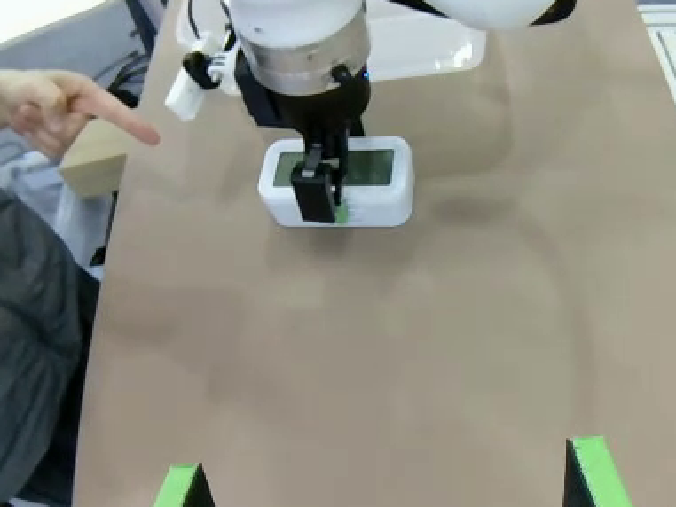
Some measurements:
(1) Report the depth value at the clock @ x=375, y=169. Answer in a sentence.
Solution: From the viewpoint of this photo, the clock @ x=375, y=169 is 567 millimetres away.
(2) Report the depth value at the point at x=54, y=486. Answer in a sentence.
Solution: From the viewpoint of this photo, the point at x=54, y=486 is 706 millimetres away.
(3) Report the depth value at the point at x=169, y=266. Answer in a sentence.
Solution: From the viewpoint of this photo, the point at x=169, y=266 is 620 millimetres away.
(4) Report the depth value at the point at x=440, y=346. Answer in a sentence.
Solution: From the viewpoint of this photo, the point at x=440, y=346 is 523 millimetres away.
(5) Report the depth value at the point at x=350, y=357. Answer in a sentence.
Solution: From the viewpoint of this photo, the point at x=350, y=357 is 537 millimetres away.
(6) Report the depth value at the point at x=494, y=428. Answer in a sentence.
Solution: From the viewpoint of this photo, the point at x=494, y=428 is 482 millimetres away.
